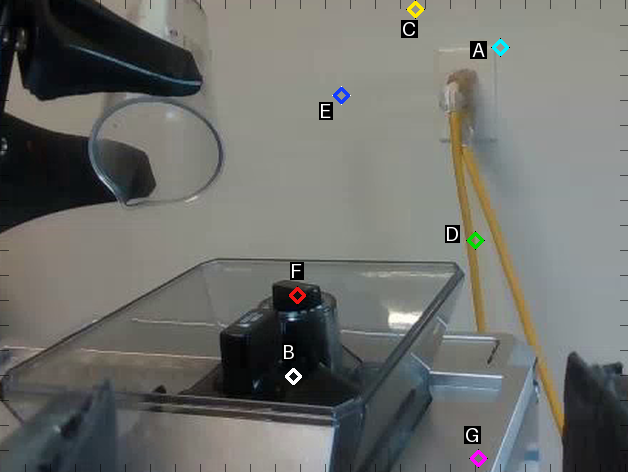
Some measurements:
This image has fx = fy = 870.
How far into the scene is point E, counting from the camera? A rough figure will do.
119 centimetres
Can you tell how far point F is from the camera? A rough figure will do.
39 centimetres
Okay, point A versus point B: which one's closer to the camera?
point B
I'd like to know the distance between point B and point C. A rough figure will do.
85 centimetres
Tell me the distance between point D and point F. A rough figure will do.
78 centimetres
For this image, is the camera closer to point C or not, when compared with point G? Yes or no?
no
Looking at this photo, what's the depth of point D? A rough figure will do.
114 centimetres
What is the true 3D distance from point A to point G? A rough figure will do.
85 centimetres
